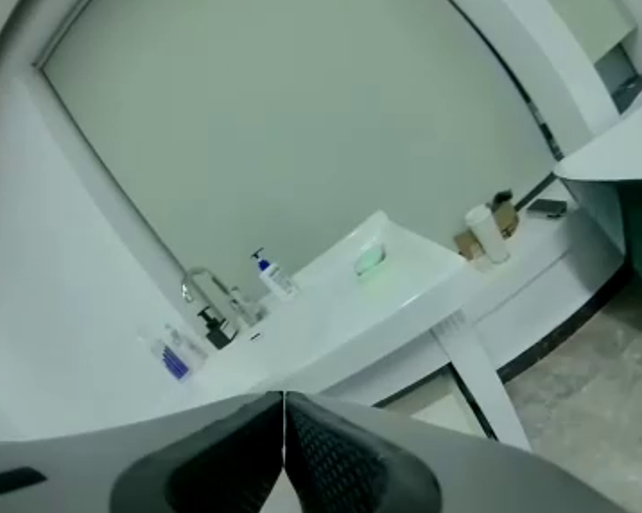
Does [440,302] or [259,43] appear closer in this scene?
[440,302]

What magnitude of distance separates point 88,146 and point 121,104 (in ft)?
0.836

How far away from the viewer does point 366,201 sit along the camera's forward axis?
3.121 ft

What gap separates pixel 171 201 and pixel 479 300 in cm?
117.1

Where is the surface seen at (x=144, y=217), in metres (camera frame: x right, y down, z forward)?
(-0.738, -0.166, 0.997)

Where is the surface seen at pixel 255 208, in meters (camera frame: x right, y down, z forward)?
(-0.240, -0.176, 0.972)

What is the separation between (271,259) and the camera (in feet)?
3.336

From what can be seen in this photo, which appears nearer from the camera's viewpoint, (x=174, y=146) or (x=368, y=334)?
(x=368, y=334)

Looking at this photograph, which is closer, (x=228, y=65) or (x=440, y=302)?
(x=440, y=302)

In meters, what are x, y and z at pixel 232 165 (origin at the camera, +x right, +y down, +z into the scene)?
(-0.321, -0.335, 0.935)

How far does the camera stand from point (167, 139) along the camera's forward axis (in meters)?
0.914

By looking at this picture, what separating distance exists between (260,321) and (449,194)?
2.555 ft

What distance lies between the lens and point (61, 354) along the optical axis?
98.0 centimetres

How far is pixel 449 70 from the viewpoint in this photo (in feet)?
2.707

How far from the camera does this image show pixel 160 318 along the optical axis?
0.885m

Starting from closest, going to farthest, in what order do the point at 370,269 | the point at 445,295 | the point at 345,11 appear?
the point at 445,295, the point at 370,269, the point at 345,11

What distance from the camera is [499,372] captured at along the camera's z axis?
872 millimetres

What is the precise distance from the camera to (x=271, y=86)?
0.861m

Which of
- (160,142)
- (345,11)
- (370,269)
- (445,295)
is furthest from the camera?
(160,142)

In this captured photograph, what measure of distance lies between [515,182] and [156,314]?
1.425 meters

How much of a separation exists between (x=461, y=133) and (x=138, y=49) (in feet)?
4.303

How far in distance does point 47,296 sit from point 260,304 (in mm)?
1103

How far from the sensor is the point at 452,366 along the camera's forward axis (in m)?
0.377
